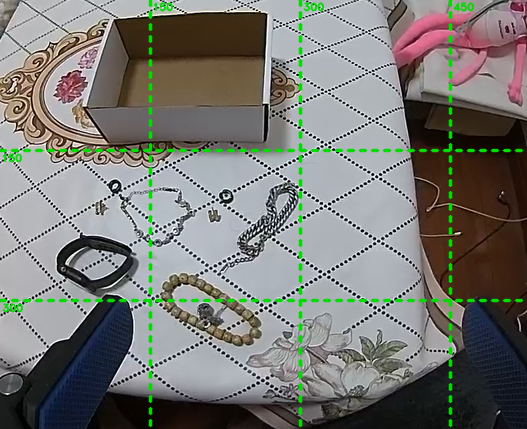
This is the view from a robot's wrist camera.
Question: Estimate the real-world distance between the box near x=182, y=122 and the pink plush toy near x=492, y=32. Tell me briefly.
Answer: 0.745 meters or so.

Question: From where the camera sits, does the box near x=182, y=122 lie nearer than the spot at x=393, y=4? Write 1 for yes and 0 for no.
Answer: 1

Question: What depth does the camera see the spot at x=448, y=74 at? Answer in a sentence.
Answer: It's about 0.727 meters away.

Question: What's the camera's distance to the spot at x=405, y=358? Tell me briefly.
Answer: Approximately 0.338 meters.

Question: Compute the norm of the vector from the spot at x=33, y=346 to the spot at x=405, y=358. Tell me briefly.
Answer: Roughly 0.367 meters.

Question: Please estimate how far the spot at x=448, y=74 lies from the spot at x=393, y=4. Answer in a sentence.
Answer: My estimate is 0.263 meters.

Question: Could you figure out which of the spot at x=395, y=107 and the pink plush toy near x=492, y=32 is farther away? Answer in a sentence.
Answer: The pink plush toy near x=492, y=32 is further away.

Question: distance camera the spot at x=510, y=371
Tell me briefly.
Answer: Estimated at 0.077 meters.

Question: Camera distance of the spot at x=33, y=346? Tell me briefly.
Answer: 0.338 meters, roughly.

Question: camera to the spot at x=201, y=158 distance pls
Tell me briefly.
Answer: Estimated at 0.399 meters.

